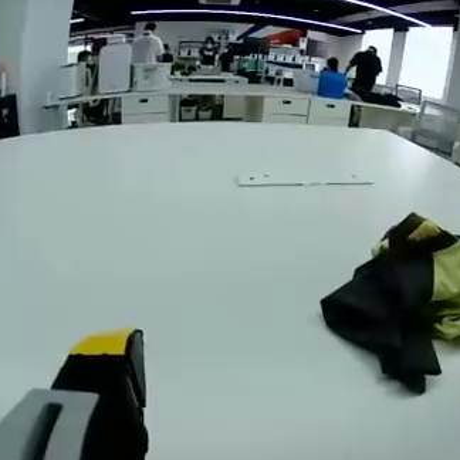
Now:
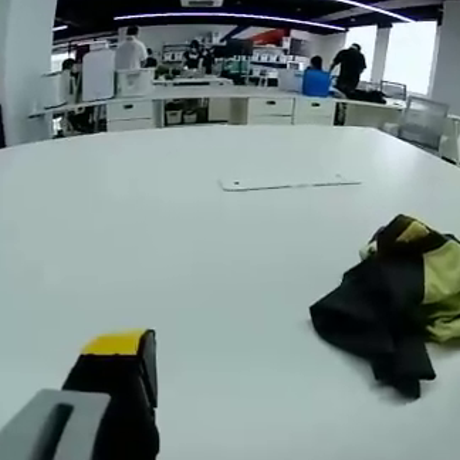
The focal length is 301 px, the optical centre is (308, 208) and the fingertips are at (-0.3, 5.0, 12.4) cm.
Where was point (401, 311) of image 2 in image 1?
[411, 308]
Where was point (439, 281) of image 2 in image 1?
[448, 280]
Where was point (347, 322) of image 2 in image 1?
[357, 317]
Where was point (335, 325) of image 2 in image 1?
[345, 319]
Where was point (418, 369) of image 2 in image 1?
[424, 365]
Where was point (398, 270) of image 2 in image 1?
[409, 268]
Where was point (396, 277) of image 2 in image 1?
[407, 275]
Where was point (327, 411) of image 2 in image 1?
[333, 403]
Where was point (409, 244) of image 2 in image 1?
[420, 243]
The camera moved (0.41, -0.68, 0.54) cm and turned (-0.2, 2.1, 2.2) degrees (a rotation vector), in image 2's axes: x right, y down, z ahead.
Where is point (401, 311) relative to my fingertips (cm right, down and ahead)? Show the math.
In image 1: (411, 308)
Lens distortion: too large to triangulate
Depth by eye ≈ 25.1 cm
Right of the camera ≈ 8.4 cm
Down from the camera ≈ 9.3 cm
From the fingertips = (right, down, depth) - fingertips = (8.4, 9.3, 25.1) - (-0.3, 5.0, 12.4) = (8.7, 4.3, 12.7) cm
Between the fingers? no
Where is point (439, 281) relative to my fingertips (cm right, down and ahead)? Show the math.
In image 1: (448, 280)
Lens distortion: too large to triangulate
Depth by eye ≈ 26.7 cm
Right of the camera ≈ 12.8 cm
Down from the camera ≈ 7.2 cm
From the fingertips = (right, down, depth) - fingertips = (12.8, 7.2, 26.7) - (-0.3, 5.0, 12.4) = (13.1, 2.2, 14.3) cm
Between the fingers? no
